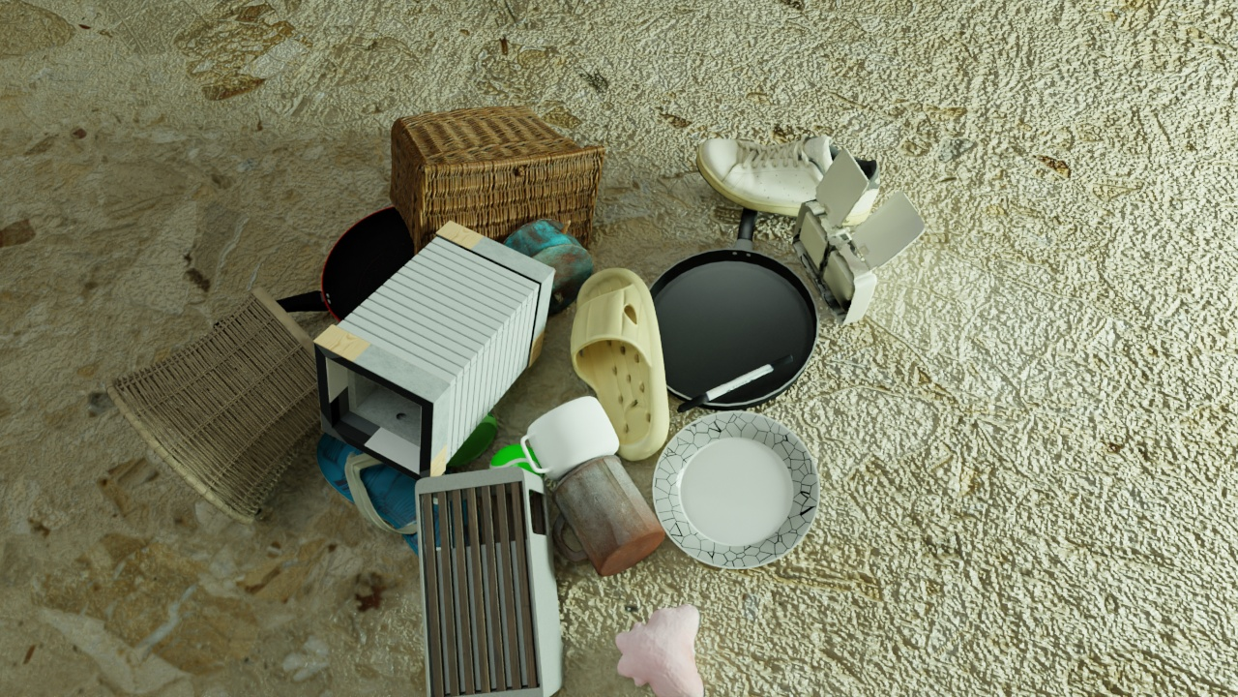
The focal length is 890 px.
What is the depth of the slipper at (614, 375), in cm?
107.4
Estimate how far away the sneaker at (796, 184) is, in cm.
113.8
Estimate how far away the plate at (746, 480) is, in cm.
102.0
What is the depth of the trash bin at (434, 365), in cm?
100.4
